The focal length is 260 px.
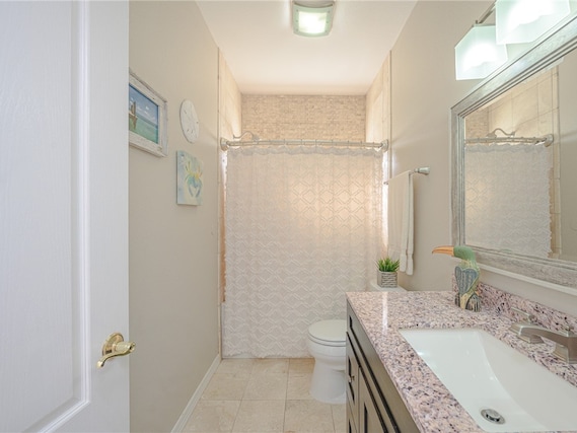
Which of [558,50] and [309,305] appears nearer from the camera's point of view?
[558,50]

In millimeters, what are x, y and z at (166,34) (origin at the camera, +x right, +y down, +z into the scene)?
(-617, -928, 1385)

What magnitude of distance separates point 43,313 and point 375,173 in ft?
7.27

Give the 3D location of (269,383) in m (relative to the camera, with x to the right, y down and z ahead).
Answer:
(-0.13, 1.22, 1.95)

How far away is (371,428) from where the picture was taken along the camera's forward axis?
81 centimetres

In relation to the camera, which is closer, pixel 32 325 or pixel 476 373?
pixel 32 325

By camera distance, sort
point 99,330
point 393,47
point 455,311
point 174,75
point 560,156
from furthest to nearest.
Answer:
point 393,47 → point 174,75 → point 455,311 → point 560,156 → point 99,330

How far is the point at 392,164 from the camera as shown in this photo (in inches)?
82.0

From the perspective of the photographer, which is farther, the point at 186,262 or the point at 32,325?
the point at 186,262

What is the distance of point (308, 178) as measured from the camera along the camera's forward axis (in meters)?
2.27

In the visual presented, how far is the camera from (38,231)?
19.2 inches

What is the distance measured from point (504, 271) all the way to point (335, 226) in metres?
1.40

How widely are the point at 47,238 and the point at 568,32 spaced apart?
131 centimetres

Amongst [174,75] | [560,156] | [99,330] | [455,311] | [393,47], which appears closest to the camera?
[99,330]

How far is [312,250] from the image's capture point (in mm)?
2268

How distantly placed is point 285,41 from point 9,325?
7.52 ft

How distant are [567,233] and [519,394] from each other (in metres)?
0.45

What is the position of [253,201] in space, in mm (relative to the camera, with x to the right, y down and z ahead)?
(-297, -131, 2294)

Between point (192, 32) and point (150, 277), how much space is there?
1.49 meters

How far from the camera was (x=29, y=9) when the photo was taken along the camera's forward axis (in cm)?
48

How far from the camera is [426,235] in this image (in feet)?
5.06

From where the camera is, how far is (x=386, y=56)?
2.21m

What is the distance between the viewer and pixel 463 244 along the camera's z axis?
1.14m
